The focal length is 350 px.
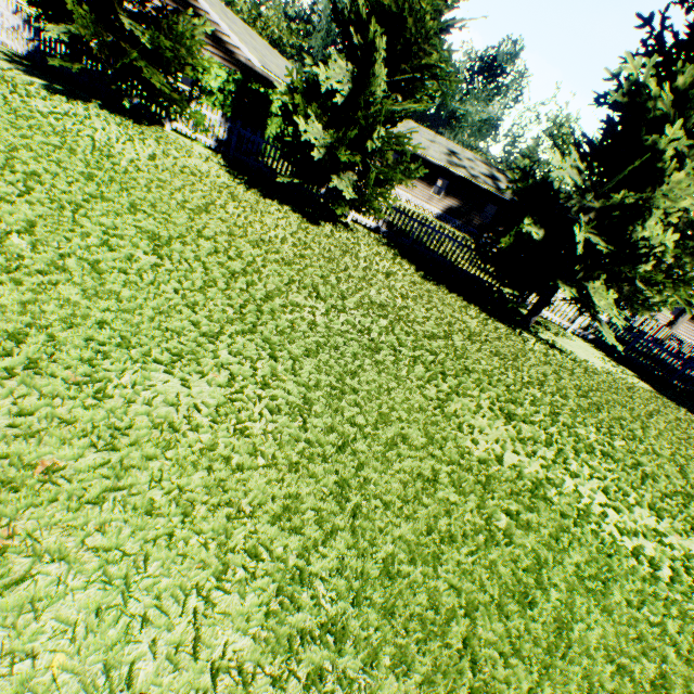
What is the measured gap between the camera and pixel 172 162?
9.17 m

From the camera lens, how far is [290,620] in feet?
6.50

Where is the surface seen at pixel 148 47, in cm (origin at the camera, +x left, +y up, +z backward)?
(561, 846, -979)

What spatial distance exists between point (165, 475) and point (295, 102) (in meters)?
9.06

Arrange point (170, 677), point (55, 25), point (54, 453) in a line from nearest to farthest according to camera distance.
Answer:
point (170, 677) < point (54, 453) < point (55, 25)

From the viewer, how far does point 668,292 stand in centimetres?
923

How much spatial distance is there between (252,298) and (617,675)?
5.16 meters

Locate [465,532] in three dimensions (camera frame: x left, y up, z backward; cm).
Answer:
(-104, -162, -303)

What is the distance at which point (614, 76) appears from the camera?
27.0 ft

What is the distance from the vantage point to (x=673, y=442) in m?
7.88

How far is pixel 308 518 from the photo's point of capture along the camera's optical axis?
8.47 ft

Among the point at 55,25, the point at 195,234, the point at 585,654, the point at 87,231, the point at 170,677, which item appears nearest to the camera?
the point at 170,677

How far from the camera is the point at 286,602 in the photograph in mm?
2072

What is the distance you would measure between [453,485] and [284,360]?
2.32 meters

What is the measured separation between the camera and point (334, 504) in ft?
9.02

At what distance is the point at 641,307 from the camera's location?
8539 mm

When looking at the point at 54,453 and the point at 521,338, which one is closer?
the point at 54,453

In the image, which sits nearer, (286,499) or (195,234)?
(286,499)

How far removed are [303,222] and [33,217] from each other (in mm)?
6304

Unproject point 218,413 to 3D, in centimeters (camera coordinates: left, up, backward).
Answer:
(111, -58, -300)

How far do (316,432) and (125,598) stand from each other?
1763 millimetres

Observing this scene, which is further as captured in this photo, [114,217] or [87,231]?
[114,217]

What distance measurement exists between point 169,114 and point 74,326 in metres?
11.6
